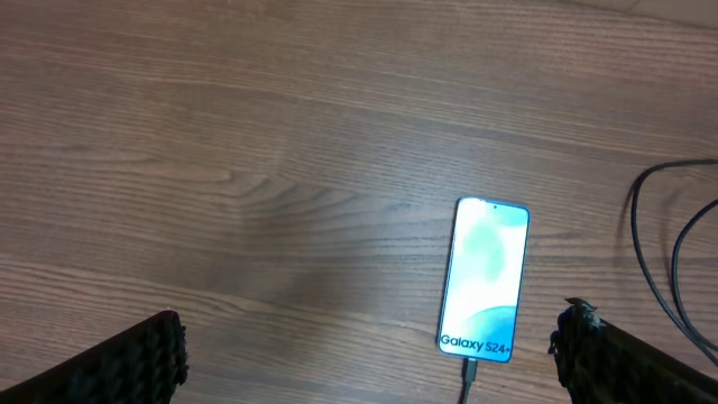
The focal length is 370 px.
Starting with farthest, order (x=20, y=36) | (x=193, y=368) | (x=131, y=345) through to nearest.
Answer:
(x=20, y=36) → (x=193, y=368) → (x=131, y=345)

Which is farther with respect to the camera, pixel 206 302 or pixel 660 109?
pixel 660 109

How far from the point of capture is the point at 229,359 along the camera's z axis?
0.358 metres

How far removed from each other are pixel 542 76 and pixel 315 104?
249 mm

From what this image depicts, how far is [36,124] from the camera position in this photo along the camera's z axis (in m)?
0.371

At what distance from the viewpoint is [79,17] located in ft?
1.255

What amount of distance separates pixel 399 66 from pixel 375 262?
0.685 ft

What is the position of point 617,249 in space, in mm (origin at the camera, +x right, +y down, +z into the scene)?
(273, 50, 383)

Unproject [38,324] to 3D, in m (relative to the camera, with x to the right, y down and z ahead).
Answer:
(-0.314, 0.119, 0.353)

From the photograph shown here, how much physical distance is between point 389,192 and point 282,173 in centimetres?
11.3

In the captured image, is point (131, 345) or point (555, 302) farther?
point (555, 302)

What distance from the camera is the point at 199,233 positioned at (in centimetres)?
36.7

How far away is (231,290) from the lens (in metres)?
0.363

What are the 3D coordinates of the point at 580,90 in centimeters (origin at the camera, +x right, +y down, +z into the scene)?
(24.2, -12.3, 39.7)

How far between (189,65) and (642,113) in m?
0.493

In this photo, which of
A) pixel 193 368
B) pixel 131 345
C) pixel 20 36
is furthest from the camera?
pixel 20 36

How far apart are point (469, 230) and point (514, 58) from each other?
197mm

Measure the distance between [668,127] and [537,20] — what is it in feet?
0.606

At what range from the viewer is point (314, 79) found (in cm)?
38.6

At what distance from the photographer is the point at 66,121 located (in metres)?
0.372

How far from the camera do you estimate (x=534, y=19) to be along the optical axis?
1.319 feet

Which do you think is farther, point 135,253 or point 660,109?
point 660,109

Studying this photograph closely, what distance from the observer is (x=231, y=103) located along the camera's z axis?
380mm
